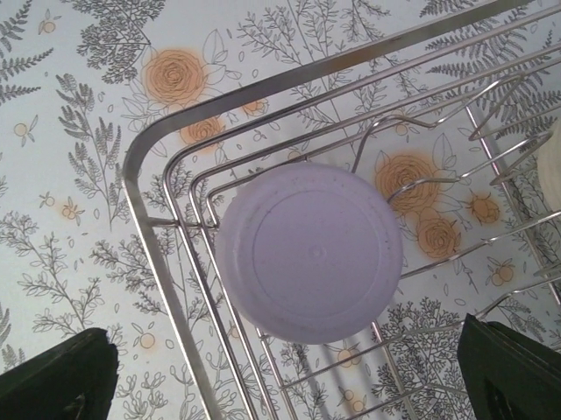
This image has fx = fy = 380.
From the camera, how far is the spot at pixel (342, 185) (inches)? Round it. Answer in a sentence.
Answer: From the lens, the spot at pixel (342, 185) is about 4 in away.
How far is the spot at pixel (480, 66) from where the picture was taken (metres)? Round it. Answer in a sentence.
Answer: Relative to the camera, the spot at pixel (480, 66) sits at a depth of 0.27 m.
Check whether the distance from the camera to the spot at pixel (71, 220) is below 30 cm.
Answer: yep
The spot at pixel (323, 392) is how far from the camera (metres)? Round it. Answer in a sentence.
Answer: The range from the camera to the spot at pixel (323, 392) is 0.23 m.
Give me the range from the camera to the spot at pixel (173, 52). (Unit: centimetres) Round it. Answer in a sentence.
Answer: From where the picture was taken, the spot at pixel (173, 52) is about 26 cm away.
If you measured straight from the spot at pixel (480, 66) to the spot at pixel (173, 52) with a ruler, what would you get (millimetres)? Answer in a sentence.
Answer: The spot at pixel (173, 52) lies at a distance from the spot at pixel (480, 66) of about 217 mm.
